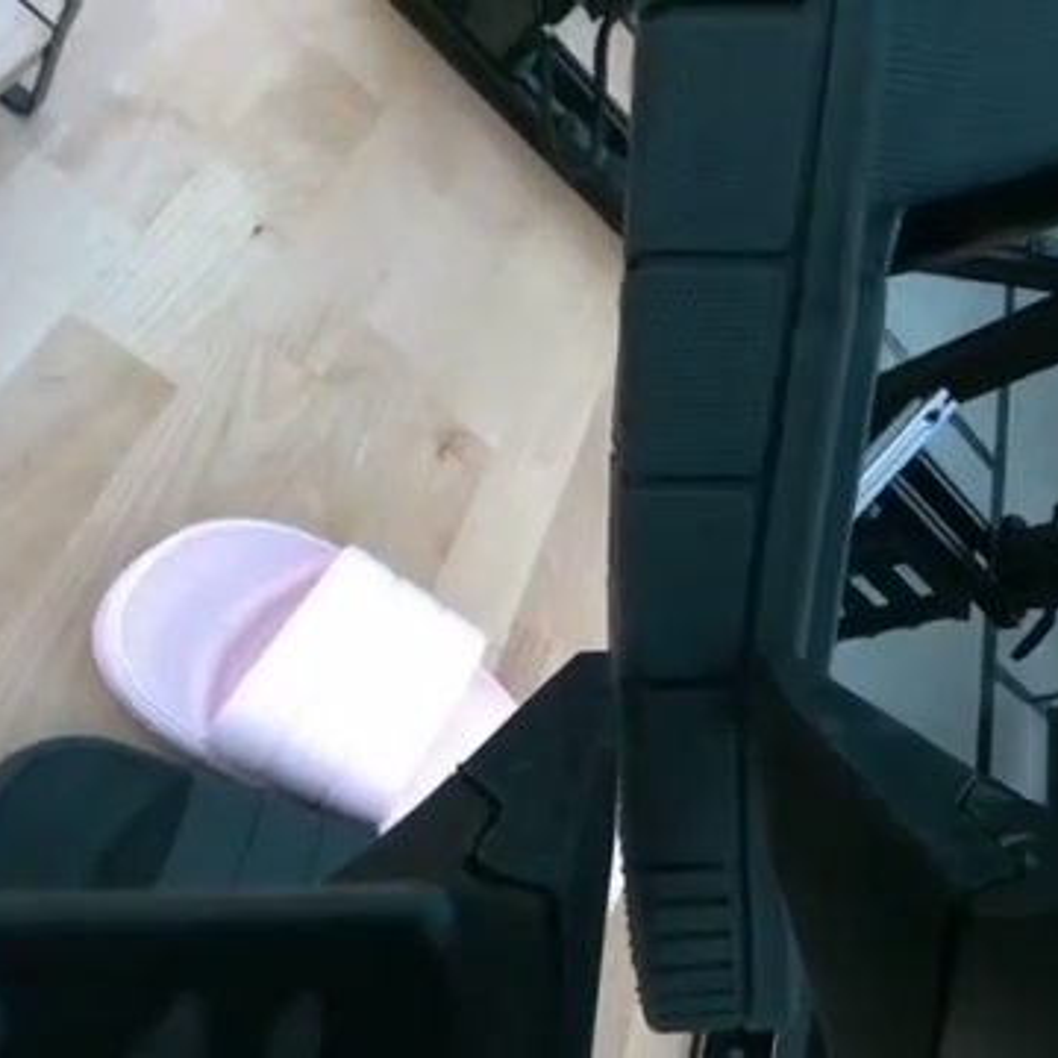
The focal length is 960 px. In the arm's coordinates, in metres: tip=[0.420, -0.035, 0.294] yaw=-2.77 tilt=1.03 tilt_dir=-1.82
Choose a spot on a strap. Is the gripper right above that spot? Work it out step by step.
Strap: pixel (324, 724)
Spot straight below the gripper: (697, 704)
Gap right in the picture ≈ 0.074 m, after correcting for the viewing angle (in raw pixels, the point is left of the landing spot)
Gap up in the picture ≈ 0.050 m, after correcting for the viewing angle (in raw pixels, the point is below the landing spot)
Picture right, in the arm's axes = (cos(yaw), sin(yaw)) = (cos(-2.77), sin(-2.77)) = (-0.932, -0.363)
Picture up, in the arm's axes = (-sin(yaw), cos(yaw)) = (0.363, -0.932)
Move = gap right · picture right + gap up · picture up = 0.074 · (-0.932, -0.363) + 0.050 · (0.363, -0.932) = (-0.051, -0.073) m
Target = tip + move = (0.420, -0.035) + (-0.051, -0.073) = (0.369, -0.108) m
Distance to move = √((-0.051)² + (-0.073)²) = 0.089 m
Lined up (within 0.02 m)? 0.089 ≥ 0.02, so no
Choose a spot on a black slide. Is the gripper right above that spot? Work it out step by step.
Black slide: pixel (89, 818)
Spot straight below the gripper: (697, 704)
Gap right in the picture ≈ 0.013 m, after correcting for the viewing angle (in raw pixels, the point is left of the landing spot)
Gap up in the picture ≈ 0.015 m, after correcting for the viewing angle (in raw pixels, the point is below the landing spot)
Picture right, in the arm's axes = (cos(yaw), sin(yaw)) = (cos(-2.77), sin(-2.77)) = (-0.932, -0.363)
Picture up, in the arm's axes = (-sin(yaw), cos(yaw)) = (0.363, -0.932)
Move = gap right · picture right + gap up · picture up = 0.013 · (-0.932, -0.363) + 0.015 · (0.363, -0.932) = (-0.007, -0.019) m
Target = tip + move = (0.420, -0.035) + (-0.007, -0.019) = (0.413, -0.054) m
Distance to move = √((-0.007)² + (-0.019)²) = 0.02025 m
Lined up (within 0.02 m)? 0.02025 ≥ 0.02, so no
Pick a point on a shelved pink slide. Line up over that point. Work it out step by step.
Shelved pink slide: pixel (286, 659)
Spot straight below the gripper: (697, 704)
Gap right in the picture ≈ 0.060 m, after correcting for the viewing angle (in raw pixels, the point is left of the landing spot)
Gap up in the picture ≈ 0.073 m
Picture right, in the arm's axes = (cos(yaw), sin(yaw)) = (cos(-2.77), sin(-2.77)) = (-0.932, -0.363)
Picture up, in the arm's axes = (-sin(yaw), cos(yaw)) = (0.363, -0.932)
Move = gap right · picture right + gap up · picture up = 0.060 · (-0.932, -0.363) + 0.073 · (0.363, -0.932) = (-0.029, -0.090) m
Target = tip + move = (0.420, -0.035) + (-0.029, -0.090) = (0.391, -0.125) m
Distance to move = √((-0.029)² + (-0.090)²) = 0.095 m
Already lined up (within 0.02 m)? 0.095 ≥ 0.02, so no
